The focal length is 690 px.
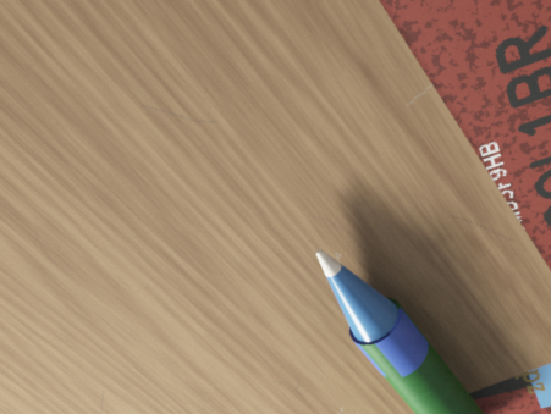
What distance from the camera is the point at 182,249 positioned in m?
0.18

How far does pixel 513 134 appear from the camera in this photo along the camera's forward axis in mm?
156

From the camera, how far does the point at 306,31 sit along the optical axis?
0.14m

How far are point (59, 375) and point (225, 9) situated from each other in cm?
13.0

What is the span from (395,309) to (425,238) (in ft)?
0.07

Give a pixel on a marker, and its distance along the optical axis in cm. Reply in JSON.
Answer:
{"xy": [413, 368], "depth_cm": 18.1}

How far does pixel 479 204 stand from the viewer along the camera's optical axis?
0.17 m

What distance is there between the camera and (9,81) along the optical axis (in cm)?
15.3

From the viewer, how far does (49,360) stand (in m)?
0.21

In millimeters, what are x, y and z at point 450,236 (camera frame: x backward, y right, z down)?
(-173, 44, 7)

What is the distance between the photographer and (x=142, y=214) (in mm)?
174

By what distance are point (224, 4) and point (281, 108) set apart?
26mm

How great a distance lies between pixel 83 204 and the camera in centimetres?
17.3

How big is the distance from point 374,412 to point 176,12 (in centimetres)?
13.7

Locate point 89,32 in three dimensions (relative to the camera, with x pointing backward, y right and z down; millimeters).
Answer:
(-146, -39, -37)
